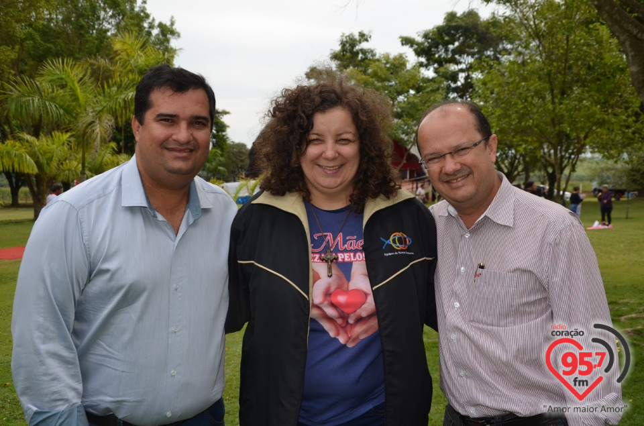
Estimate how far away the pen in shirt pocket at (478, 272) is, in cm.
264.8
